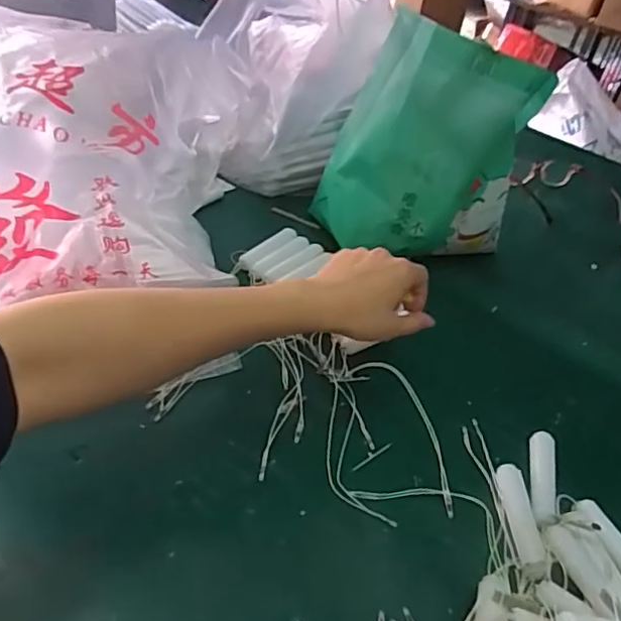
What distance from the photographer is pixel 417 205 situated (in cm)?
64.6

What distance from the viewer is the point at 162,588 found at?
0.35m

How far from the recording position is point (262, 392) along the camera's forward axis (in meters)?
0.50

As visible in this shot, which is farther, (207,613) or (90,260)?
(90,260)

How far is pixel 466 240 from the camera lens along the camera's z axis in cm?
69.9

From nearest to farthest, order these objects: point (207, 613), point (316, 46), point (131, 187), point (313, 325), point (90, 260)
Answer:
point (207, 613) < point (313, 325) < point (90, 260) < point (131, 187) < point (316, 46)

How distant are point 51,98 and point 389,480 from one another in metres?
0.38

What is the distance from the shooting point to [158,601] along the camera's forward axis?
1.140ft

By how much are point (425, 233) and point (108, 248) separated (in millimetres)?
345

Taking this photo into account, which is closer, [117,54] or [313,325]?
[313,325]

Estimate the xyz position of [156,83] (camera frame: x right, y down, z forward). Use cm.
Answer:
(-12.4, -18.3, 50.4)

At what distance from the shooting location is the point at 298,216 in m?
0.79

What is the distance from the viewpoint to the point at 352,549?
39.3 cm

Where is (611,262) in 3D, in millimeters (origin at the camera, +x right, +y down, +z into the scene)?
(394, -61, 775)

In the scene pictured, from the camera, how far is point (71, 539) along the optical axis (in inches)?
14.36

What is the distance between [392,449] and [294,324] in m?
0.14

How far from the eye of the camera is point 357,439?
0.48 metres

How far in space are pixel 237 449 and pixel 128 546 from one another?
0.11m

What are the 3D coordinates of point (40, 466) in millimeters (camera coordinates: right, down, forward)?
(-185, 107, 400)

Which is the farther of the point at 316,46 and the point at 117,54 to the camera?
the point at 316,46

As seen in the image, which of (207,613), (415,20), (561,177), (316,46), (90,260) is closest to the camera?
(207,613)

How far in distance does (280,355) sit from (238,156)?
327 millimetres

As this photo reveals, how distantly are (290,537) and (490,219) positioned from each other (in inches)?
18.16
